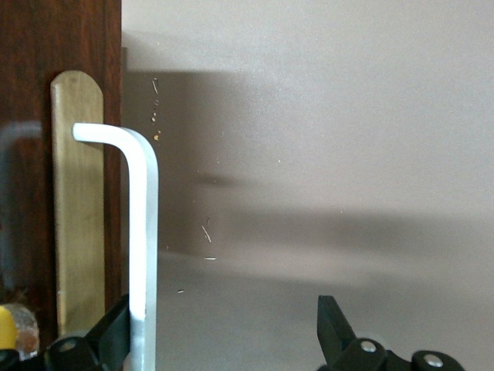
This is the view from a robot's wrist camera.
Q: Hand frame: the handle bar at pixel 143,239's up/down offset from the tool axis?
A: 0.045 m up
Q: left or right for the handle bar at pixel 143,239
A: Left
